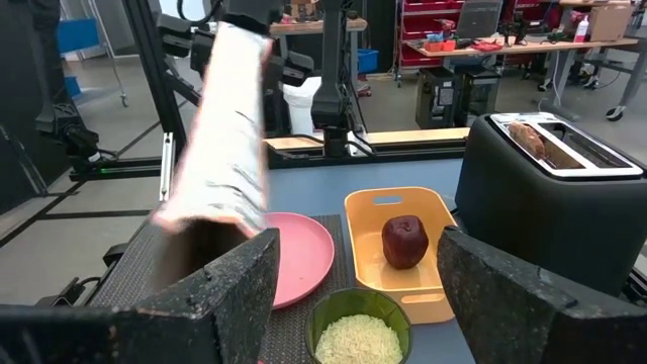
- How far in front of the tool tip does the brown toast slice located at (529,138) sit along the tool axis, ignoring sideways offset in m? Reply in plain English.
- 0.291 m forward.
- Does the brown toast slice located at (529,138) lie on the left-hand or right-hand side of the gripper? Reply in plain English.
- Right for the brown toast slice located at (529,138).
